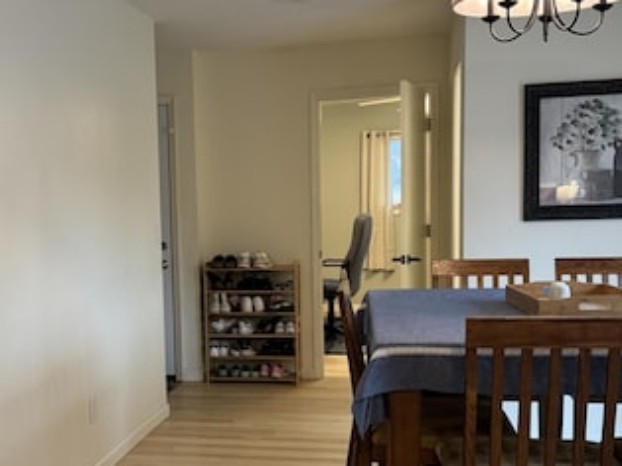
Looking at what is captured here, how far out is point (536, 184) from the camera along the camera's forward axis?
443 centimetres

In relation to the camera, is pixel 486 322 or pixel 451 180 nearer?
pixel 486 322

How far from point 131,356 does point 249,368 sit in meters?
1.66

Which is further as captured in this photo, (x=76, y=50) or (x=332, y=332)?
(x=332, y=332)

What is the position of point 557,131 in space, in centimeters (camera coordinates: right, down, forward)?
(122, -50, 442)

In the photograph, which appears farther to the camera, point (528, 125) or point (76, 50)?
point (528, 125)

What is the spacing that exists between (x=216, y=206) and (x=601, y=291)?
3.54 meters

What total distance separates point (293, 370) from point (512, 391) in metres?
3.76

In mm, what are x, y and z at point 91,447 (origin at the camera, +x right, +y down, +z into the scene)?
(-1008, 989, 3669)

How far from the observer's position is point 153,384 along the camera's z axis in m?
4.62

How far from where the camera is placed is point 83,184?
144 inches

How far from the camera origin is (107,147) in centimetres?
400

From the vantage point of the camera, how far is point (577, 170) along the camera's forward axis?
4411mm

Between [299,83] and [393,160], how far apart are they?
112 inches

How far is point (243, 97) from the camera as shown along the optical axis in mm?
5967

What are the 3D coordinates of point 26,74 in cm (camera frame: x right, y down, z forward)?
(-110, -62, 312)

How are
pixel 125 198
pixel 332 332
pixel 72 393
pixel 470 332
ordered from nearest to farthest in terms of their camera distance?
pixel 470 332 < pixel 72 393 < pixel 125 198 < pixel 332 332

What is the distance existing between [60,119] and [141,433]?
6.02 ft

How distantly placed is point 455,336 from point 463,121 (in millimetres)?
2462

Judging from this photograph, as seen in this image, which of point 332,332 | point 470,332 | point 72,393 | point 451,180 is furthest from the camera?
point 332,332

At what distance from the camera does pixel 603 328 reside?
1.93m

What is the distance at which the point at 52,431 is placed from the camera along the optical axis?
10.6 feet

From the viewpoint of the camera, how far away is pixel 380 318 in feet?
8.67
